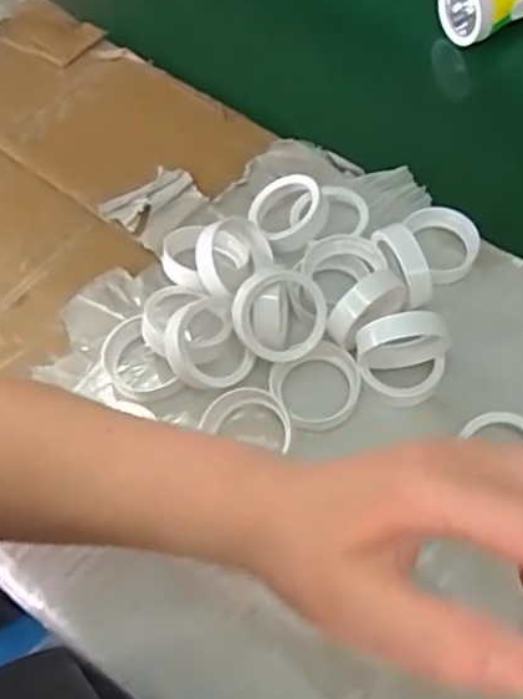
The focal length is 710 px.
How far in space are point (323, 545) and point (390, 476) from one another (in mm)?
31

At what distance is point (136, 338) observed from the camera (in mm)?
455

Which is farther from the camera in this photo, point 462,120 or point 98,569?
point 462,120

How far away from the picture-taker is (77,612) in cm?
37.9

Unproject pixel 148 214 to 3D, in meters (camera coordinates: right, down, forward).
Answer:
(-0.076, -0.093, 0.511)

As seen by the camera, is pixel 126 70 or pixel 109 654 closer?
pixel 109 654

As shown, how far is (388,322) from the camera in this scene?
15.17 inches

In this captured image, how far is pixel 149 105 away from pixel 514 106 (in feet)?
1.066

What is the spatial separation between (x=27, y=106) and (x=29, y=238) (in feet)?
0.416

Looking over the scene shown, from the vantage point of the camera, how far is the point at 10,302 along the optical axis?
0.486m

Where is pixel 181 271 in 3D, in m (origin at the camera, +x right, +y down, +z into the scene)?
(-0.047, -0.047, 0.452)

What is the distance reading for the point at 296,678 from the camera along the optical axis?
342mm

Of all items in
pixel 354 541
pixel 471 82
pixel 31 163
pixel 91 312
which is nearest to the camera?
pixel 354 541

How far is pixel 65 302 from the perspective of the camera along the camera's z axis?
1.583ft

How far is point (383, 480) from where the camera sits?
22.5 centimetres

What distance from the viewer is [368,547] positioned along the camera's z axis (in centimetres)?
22.4

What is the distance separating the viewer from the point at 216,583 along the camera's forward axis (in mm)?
370

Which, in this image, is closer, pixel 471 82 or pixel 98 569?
pixel 98 569

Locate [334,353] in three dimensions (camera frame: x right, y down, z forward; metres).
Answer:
(0.046, 0.003, 0.438)

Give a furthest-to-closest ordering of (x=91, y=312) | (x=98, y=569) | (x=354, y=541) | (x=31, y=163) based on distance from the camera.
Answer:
(x=31, y=163) > (x=91, y=312) > (x=98, y=569) > (x=354, y=541)

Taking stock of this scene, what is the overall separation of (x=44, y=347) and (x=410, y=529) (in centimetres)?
31.4

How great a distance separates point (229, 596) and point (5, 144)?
377 millimetres

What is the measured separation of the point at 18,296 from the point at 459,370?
0.948 feet
